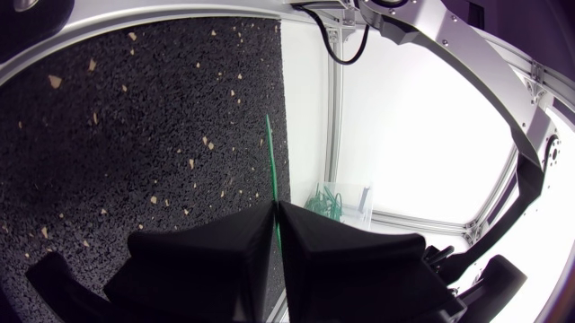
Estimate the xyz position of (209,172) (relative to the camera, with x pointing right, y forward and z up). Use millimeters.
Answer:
(-55, 156, -17)

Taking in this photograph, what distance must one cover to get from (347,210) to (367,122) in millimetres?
301

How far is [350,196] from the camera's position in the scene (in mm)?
533

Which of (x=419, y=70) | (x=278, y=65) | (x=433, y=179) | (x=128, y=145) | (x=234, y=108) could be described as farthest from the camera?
(x=433, y=179)

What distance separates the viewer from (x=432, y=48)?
0.138 metres

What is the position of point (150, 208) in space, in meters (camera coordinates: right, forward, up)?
(-0.081, 0.106, -0.036)

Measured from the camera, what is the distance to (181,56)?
0.355 ft

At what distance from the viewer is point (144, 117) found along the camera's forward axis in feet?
0.313

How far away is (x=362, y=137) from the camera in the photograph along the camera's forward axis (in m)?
0.653

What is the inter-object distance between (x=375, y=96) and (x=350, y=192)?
0.303 metres

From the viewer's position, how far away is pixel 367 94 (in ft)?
1.891

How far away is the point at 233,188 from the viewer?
0.191m

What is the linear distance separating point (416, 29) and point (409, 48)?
0.457m

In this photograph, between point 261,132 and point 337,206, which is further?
point 337,206

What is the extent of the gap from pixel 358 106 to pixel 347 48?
0.186 metres

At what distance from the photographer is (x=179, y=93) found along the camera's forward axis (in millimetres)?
115

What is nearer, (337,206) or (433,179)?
(337,206)
